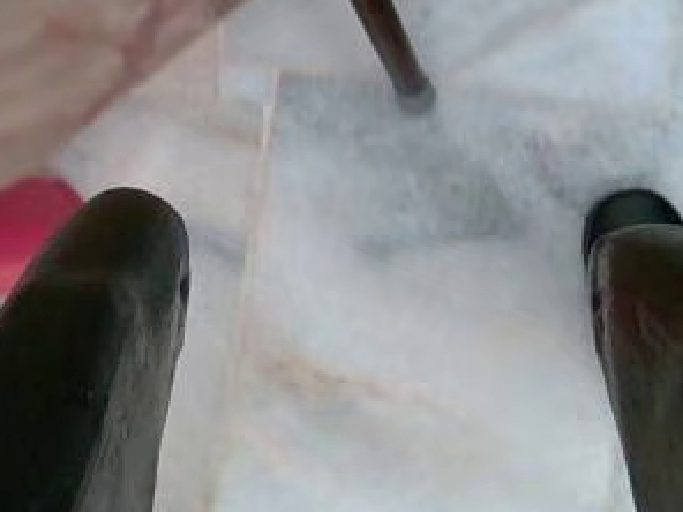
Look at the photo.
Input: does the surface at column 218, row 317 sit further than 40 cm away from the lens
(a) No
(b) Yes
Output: b
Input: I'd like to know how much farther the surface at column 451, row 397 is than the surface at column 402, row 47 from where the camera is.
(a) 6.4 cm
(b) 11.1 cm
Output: b
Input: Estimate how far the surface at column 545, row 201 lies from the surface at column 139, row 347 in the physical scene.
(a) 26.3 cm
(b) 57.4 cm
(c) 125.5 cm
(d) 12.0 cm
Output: b
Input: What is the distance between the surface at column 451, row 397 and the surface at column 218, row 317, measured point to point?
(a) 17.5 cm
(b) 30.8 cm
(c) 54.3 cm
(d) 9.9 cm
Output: a
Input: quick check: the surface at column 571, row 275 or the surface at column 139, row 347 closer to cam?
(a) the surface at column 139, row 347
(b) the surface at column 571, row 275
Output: a
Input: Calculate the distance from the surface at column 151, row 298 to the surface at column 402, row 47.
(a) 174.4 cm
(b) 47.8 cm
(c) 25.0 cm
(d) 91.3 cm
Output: b
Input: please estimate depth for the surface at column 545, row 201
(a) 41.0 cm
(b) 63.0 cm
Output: b
